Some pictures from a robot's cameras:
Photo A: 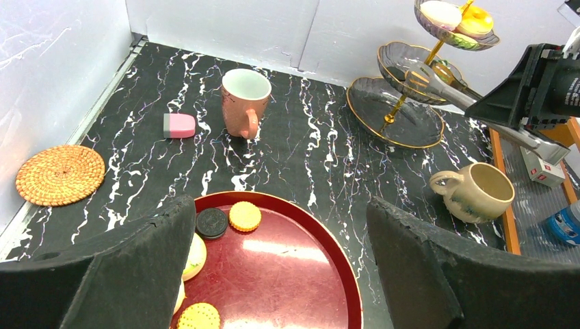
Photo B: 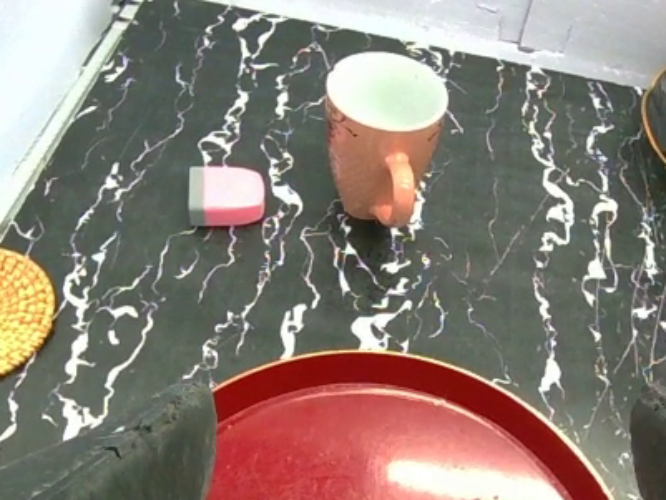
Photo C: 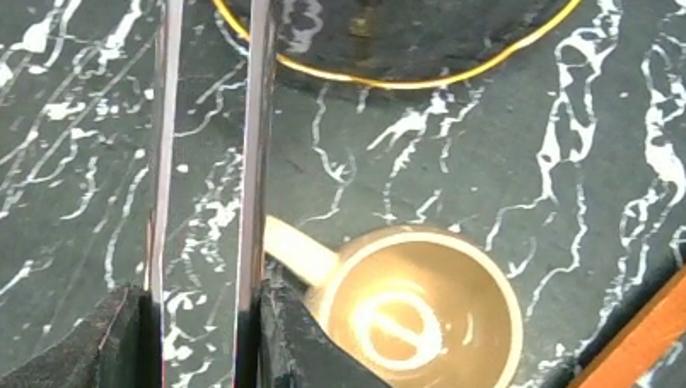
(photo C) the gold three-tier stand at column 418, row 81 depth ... 17.0 inches
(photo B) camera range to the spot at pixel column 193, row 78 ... 25.4 inches
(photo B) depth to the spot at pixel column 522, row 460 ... 16.6 inches
